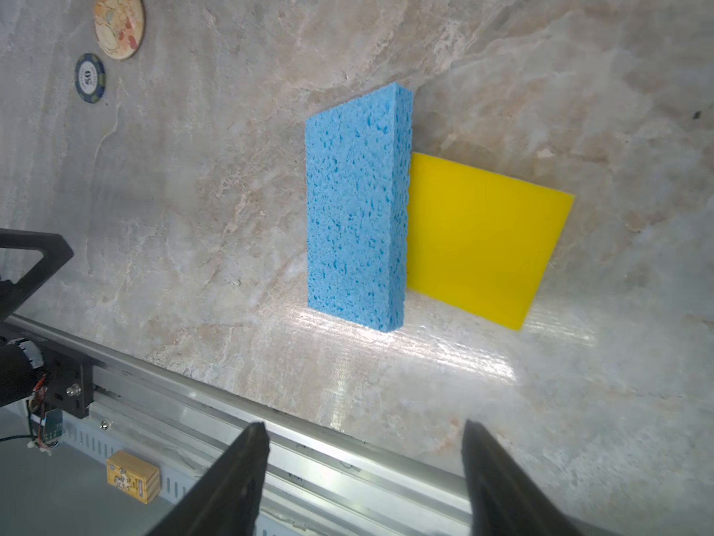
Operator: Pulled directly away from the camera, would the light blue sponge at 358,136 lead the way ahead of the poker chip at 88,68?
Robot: no
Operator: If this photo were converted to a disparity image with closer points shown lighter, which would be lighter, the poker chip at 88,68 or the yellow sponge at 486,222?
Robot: the yellow sponge
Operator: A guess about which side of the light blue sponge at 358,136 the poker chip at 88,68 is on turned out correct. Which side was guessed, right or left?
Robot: left
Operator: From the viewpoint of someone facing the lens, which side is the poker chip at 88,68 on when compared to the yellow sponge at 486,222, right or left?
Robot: right
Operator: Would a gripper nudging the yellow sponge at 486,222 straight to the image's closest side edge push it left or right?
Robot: right
